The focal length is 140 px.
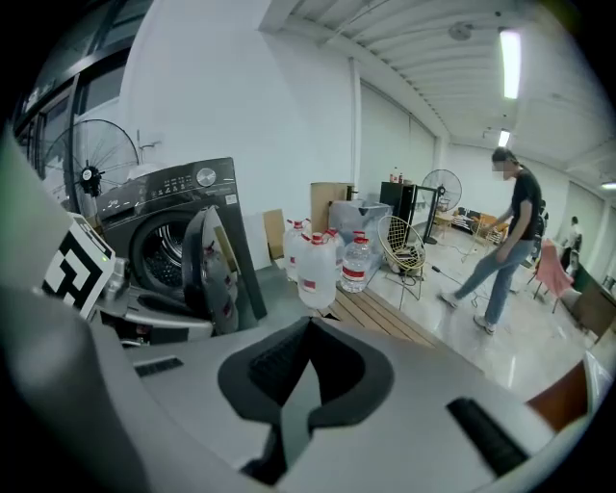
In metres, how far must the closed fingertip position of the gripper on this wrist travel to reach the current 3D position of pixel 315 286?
0.837

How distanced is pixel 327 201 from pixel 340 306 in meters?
1.126

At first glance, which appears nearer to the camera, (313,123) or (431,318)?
(431,318)

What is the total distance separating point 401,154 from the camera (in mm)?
2279

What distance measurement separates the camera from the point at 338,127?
1.344 meters

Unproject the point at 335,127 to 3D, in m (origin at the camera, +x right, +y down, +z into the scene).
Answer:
(0.284, -1.308, 1.332)

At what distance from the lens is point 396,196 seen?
1.811 meters

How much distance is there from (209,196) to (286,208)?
101.4 cm

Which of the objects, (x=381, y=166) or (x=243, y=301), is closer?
(x=243, y=301)

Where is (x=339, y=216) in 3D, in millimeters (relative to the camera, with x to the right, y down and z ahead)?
(313, -316, 1505)

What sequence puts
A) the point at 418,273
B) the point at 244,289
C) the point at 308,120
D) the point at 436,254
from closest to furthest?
1. the point at 244,289
2. the point at 308,120
3. the point at 418,273
4. the point at 436,254

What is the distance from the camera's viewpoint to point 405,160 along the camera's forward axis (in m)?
2.392

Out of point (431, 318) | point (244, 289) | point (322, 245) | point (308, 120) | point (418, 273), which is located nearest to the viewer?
point (244, 289)

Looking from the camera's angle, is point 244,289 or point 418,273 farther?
point 418,273

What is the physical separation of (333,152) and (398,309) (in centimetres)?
173.2

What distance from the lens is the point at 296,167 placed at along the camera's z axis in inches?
51.94

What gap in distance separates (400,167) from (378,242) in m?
2.048

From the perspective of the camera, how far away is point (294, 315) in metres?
0.868

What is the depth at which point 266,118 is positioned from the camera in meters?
0.996

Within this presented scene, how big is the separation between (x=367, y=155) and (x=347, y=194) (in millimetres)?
850

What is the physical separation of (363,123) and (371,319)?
7.804ft

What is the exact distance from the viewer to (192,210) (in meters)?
0.430

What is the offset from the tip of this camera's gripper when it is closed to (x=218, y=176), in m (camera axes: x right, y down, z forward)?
(-0.320, -0.303, 0.339)

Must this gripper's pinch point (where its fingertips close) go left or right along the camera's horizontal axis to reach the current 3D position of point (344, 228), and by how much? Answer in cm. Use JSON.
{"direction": "right", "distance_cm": 33.1}

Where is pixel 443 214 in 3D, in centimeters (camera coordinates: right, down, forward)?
(321.5, -76.6, 273.2)

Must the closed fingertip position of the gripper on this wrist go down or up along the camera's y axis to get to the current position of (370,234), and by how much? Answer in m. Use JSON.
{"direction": "up", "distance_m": 0.165}

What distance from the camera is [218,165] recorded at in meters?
0.435
